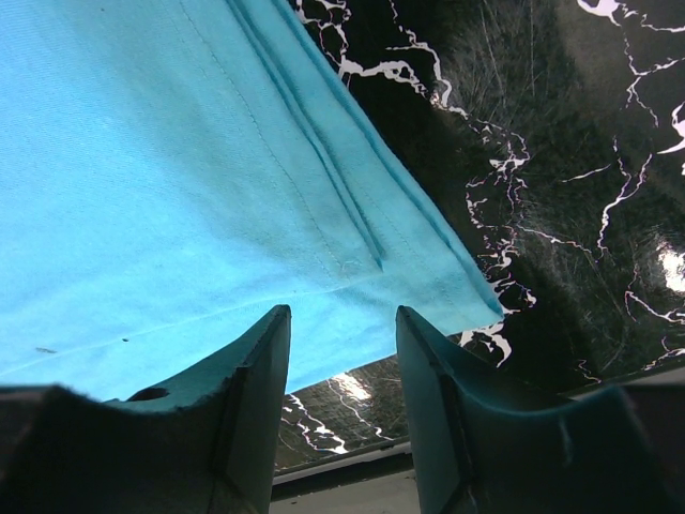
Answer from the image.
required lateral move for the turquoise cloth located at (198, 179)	left
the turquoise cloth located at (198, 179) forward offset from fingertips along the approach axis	0.04 m
